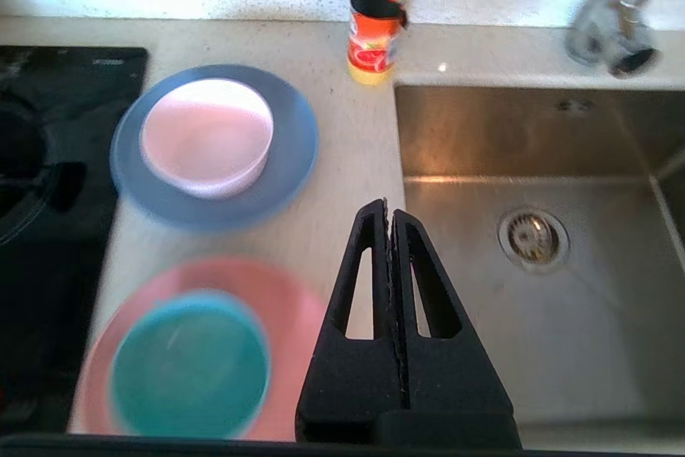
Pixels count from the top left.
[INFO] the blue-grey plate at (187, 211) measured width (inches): 7.3
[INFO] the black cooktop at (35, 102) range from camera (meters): 0.429
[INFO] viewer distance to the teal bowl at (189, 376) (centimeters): 31.7
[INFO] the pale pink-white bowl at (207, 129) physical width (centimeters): 10.6
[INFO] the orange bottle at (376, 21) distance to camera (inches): 15.3
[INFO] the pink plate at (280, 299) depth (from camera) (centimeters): 34.0
